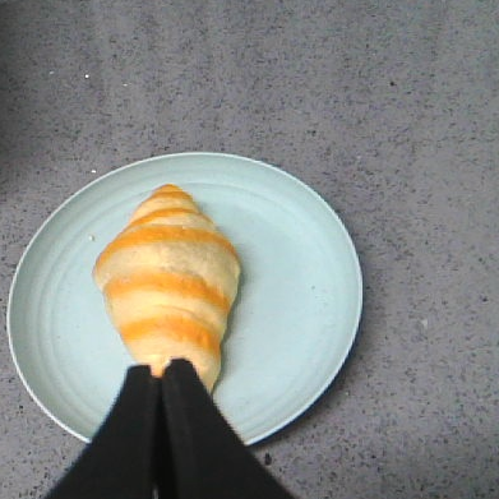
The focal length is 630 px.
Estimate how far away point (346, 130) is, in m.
0.44
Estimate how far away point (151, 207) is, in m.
0.38
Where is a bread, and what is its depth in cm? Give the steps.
Position in the image: (166, 277)
Edge pixels: (126, 346), (230, 242)
Size in the image = √((230 - 126)² + (346 - 242)²) = 147 px
Actual size ≈ 8.2 cm
Distance = focal length × actual size / size in the image = 630 × 8.2 / 147 = 35.1 cm
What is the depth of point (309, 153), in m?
0.43
